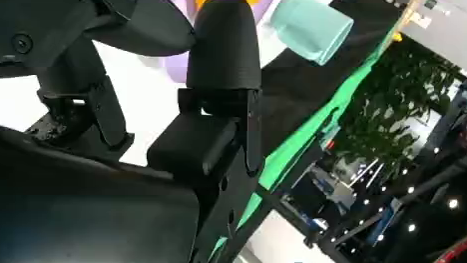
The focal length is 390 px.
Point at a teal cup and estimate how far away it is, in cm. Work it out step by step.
Position in the image: (311, 24)
Endpoints: (294, 52), (322, 3)
Apparent size = √((322 - 294)² + (52 - 3)²) = 56 px
True size ≈ 8.3 cm
Distance from the camera = focal length · true size / apparent size = 390 · 8.3 / 56 = 57.8 cm
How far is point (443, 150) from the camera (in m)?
4.919
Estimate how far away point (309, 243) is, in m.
0.846
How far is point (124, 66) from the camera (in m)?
0.337
